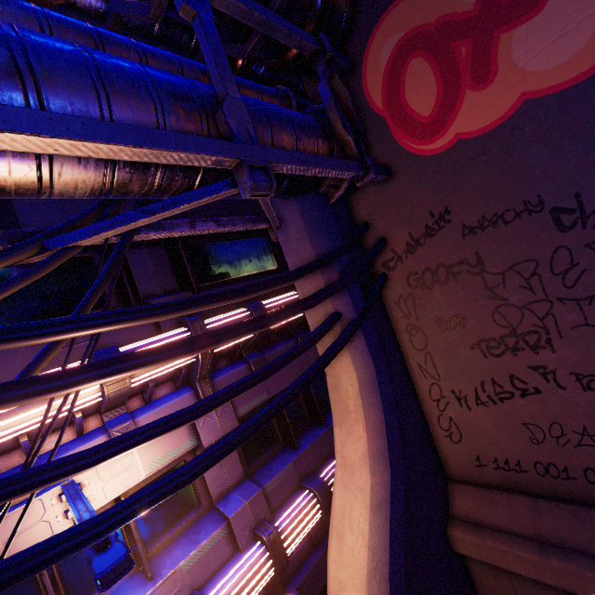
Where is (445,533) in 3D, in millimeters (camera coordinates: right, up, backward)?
(2891, -4595, -5801)

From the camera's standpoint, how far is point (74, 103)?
2.44m

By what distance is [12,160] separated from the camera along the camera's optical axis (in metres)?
2.32

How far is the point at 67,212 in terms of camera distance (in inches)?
219

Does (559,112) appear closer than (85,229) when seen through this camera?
No

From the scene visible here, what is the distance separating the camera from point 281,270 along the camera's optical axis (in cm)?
961

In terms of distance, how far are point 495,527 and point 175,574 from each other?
5.86 meters

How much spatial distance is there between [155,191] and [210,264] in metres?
4.84

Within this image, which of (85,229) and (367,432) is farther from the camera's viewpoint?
(367,432)

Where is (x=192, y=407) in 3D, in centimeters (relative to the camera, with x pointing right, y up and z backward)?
(-111, -117, -316)

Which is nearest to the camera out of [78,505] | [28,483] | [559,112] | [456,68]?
[28,483]

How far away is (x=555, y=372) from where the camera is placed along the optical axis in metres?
4.65

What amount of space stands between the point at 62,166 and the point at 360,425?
5179 millimetres

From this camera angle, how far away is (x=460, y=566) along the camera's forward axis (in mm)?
5863

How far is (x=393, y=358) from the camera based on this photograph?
19.9 ft

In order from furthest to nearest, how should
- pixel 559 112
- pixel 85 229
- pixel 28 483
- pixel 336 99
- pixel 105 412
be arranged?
pixel 336 99, pixel 105 412, pixel 559 112, pixel 85 229, pixel 28 483

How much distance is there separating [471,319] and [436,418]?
7.64ft

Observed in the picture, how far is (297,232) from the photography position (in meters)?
5.33

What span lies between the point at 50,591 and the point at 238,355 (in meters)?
4.69

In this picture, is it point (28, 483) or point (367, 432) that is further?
point (367, 432)

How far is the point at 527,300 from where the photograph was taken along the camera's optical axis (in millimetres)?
4676

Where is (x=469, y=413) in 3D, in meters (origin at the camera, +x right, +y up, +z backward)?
(3.30, -2.22, -5.70)

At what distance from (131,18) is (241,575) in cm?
943
